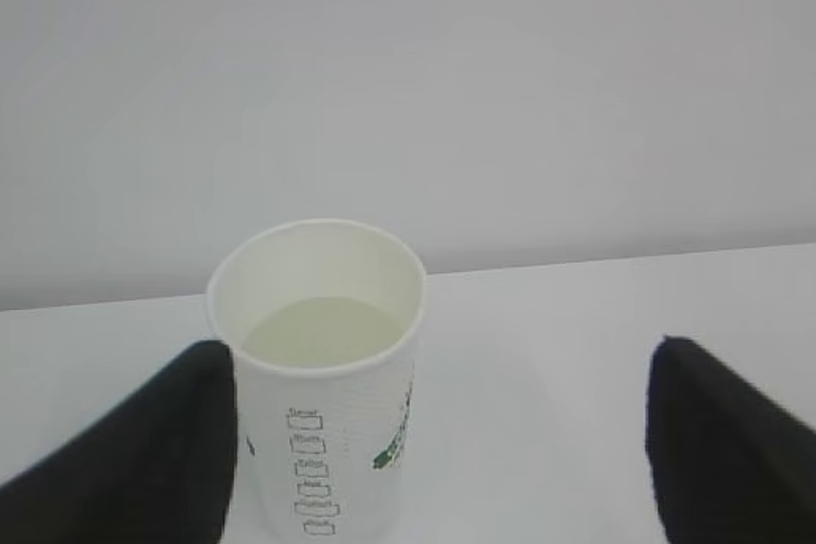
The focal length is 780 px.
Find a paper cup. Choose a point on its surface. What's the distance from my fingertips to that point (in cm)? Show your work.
Where the fingertips would meet: pixel (441, 397), depth ≈ 12.0 cm
Paper cup: pixel (323, 426), depth ≈ 26.2 cm
Forward = object depth − fingertip depth = 26.2 − 12.0 = 14.2 cm
Right of the fingertips ≈ -3.7 cm
Down from the fingertips ≈ 4.7 cm
Straight-line distance = √(forward² + right² + down²) = √(14.2² + (-3.7)² + 4.7²) = 15.4 cm
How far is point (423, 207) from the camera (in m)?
0.477
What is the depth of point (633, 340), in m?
0.432
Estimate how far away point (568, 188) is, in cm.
48.9
